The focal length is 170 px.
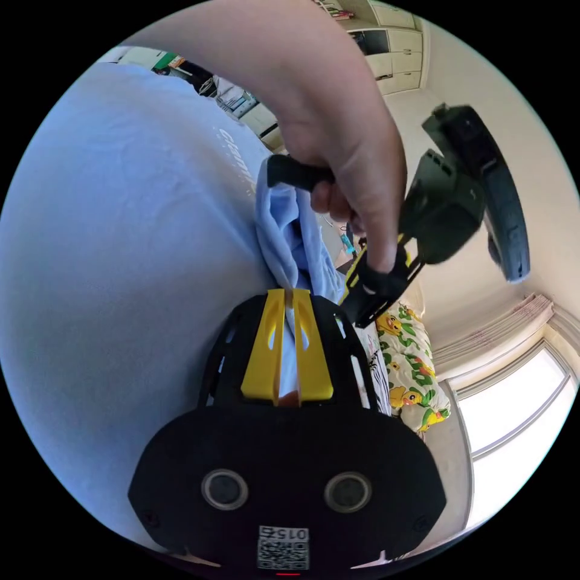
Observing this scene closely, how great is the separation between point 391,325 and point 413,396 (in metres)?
0.632

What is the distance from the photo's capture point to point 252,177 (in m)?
0.258

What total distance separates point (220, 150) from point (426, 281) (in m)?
2.753

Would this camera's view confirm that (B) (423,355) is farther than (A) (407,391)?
Yes

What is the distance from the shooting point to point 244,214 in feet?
0.629

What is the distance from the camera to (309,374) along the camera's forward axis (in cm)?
7.0

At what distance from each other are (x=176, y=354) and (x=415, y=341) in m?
1.631

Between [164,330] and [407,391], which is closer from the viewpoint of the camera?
[164,330]

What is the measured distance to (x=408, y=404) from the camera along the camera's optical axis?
2.615 feet

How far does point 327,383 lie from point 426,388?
1.278m

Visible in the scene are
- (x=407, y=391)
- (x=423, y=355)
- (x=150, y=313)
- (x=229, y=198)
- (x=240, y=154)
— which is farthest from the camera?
(x=423, y=355)

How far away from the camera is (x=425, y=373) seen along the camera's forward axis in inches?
36.41

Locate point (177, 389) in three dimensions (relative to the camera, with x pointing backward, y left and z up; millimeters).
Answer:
(-72, 61, -51)

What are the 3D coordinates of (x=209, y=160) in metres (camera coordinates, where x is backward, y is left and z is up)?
(-0.166, 0.104, 0.174)

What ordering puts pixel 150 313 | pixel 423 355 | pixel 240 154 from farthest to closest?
pixel 423 355, pixel 240 154, pixel 150 313

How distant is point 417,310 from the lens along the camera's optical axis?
6.943 ft

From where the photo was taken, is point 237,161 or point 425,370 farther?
point 425,370

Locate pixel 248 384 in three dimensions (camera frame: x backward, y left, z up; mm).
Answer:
(-64, 18, -37)

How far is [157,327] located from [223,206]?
0.142 m

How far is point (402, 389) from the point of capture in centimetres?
82.4

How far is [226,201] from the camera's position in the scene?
6.66 inches

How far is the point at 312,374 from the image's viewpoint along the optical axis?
7.0 cm

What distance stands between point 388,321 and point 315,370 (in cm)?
152.0
